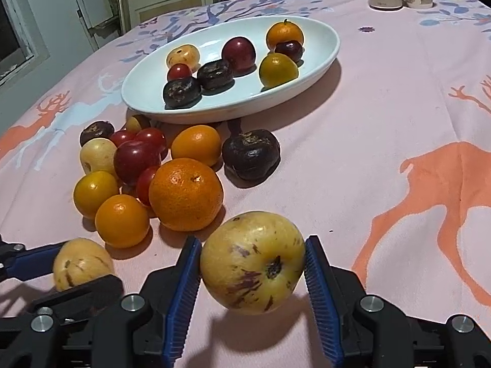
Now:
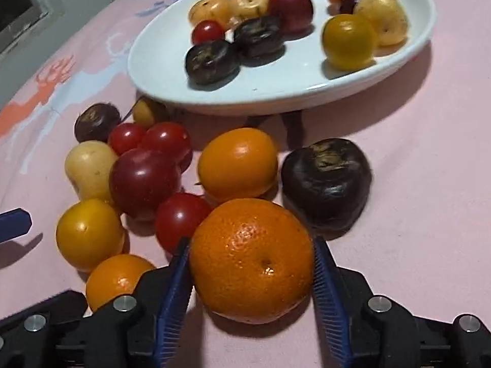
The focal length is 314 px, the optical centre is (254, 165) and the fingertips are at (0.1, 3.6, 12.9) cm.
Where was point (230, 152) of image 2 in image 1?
[189, 138]
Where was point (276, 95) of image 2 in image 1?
[219, 104]
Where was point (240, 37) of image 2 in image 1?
[202, 74]
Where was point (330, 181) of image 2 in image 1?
[249, 149]
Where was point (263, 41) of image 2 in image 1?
[217, 77]
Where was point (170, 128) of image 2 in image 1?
[153, 132]
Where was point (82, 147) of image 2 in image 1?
[94, 141]
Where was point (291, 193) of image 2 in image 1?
[227, 160]
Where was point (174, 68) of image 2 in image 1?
[155, 96]
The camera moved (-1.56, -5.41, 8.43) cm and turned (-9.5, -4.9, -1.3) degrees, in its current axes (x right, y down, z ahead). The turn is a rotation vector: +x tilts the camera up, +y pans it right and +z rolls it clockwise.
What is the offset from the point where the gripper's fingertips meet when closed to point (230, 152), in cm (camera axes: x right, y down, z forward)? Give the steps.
In image 1: (189, 138)
Lens distortion: small
Corrected for the turn = (189, 138) rotated by (9.5, 4.9, 1.3) degrees = (216, 84)
Parallax in y = 84 − 152 = -68 px
Pixels from centre = 84 − 165 = -81 px
Depth = (focal length × move down − pixels from centre × move ahead) / parallax = (314 × (-5.41) − (-81) × 8.43) / (-68) = (-1698.74 − (-682.83)) / (-68) = -1015.91 / (-68) = 14.9 cm
Right of the camera = (x − centre x) × depth / focal length = (230 − 254) × 14.9 / 314 = -1.1 cm
Down from the camera = (y − centre y) × depth / focal length = (152 − 165) × 14.9 / 314 = -0.6 cm
From the fingertips = (right, down, depth) − fingertips = (-1.1, -0.6, 14.9) − (0.1, 3.6, 12.9) = (-1.2, -4.2, 2.0) cm
Between the fingers? no
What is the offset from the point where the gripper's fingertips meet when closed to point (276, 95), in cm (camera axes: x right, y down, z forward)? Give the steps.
In image 1: (219, 104)
Lens distortion: small
Corrected for the turn = (219, 104) rotated by (9.5, 4.9, 1.3) degrees = (247, 48)
Parallax in y = 48 − 95 = -47 px
Pixels from centre = 48 − 165 = -117 px
Depth = (focal length × move down − pixels from centre × move ahead) / parallax = (314 × (-5.41) − (-117) × 8.43) / (-47) = (-1698.74 − (-986.31)) / (-47) = -712.43 / (-47) = 15.2 cm
Right of the camera = (x − centre x) × depth / focal length = (276 − 254) × 15.2 / 314 = 1.1 cm
Down from the camera = (y − centre y) × depth / focal length = (95 − 165) × 15.2 / 314 = -3.4 cm
From the fingertips = (right, down, depth) − fingertips = (1.1, -3.4, 15.2) − (0.1, 3.6, 12.9) = (1.0, -7.0, 2.3) cm
Between the fingers? no
